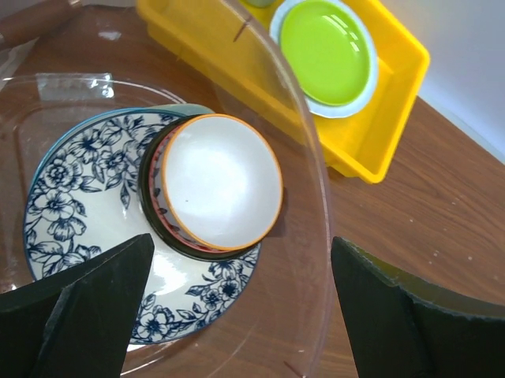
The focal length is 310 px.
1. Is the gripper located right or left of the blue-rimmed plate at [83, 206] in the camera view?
Right
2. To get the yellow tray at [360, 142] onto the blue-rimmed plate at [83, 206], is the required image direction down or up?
Down
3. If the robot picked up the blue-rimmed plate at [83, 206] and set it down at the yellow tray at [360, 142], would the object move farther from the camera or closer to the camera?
Farther
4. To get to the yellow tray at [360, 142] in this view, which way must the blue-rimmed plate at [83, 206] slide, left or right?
Right
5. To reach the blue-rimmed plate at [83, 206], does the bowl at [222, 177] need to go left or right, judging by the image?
Left
